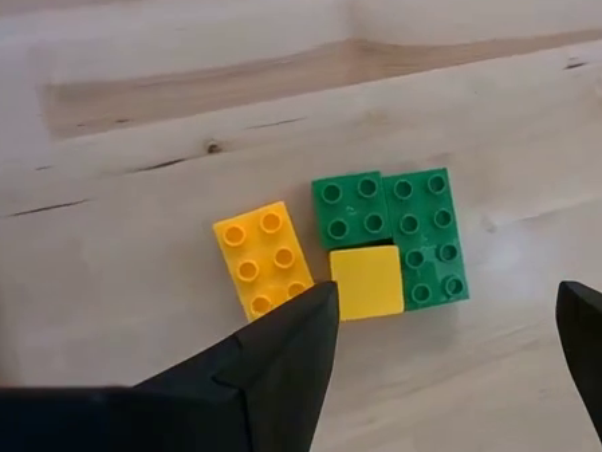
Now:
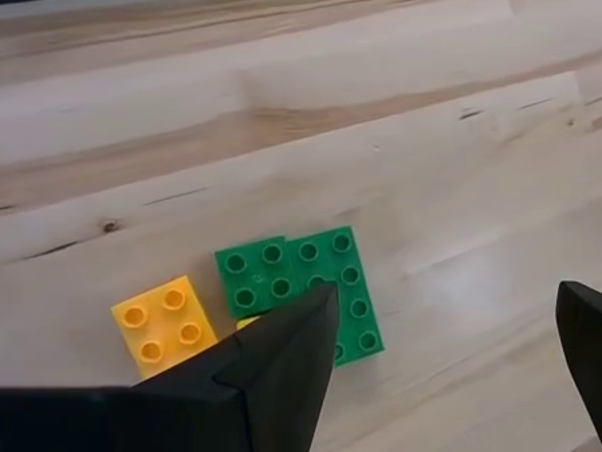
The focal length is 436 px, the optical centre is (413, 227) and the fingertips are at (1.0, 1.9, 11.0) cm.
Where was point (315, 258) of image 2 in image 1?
[409, 196]
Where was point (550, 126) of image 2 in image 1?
out of view
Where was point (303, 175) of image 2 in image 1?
[401, 112]
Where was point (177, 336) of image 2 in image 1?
[272, 259]
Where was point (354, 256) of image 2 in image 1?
[448, 199]
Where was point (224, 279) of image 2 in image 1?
[319, 208]
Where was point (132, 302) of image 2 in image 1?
[232, 221]
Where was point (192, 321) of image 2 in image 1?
[287, 246]
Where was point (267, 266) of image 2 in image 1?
[362, 199]
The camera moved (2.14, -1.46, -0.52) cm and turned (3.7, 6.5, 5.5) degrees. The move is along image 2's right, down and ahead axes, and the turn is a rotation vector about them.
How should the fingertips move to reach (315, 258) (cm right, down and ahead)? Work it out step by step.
In image 1: (409, 196)
Lens distortion: small
With the camera's turn undone = (409, 196) rotated by (-3.7, -6.5, -5.5) degrees = (358, 227)
Parallax in x = 358 - 315 = 43 px
Pixels from centre = 358 - 413 = -55 px
Depth = (focal length * move right - pixels from centre * move ahead) / parallax = (436 * 2.14 - (-55) * (-0.52)) / 43 = (933.04 - 28.6) / 43 = 904.44 / 43 = 21.0 cm
Right of the camera = (x - centre x) * depth / focal length = (315 - 413) * 21.0 / 436 = -4.7 cm
Down from the camera = (y - centre y) * depth / focal length = (258 - 227) * 21.0 / 436 = 1.5 cm
From the fingertips = (right, down, depth) - fingertips = (-4.7, 1.5, 21.0) - (1.0, 1.9, 11.0) = (-5.7, -0.4, 10.0) cm
Would closing now pinch that exact spot? no
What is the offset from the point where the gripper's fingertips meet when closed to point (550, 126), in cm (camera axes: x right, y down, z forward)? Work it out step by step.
In image 1: out of view, so can't triangulate
Depth ~ 28.4 cm
Right of the camera = (x - centre x) * depth / focal length = (550 - 413) * 28.4 / 436 = 8.9 cm
Down from the camera = (y - centre y) * depth / focal length = (126 - 227) * 28.4 / 436 = -6.6 cm
From the fingertips = (right, down, depth) - fingertips = (8.9, -6.6, 28.4) - (1.0, 1.9, 11.0) = (7.9, -8.5, 17.4) cm
Would closing now pinch that exact spot? no
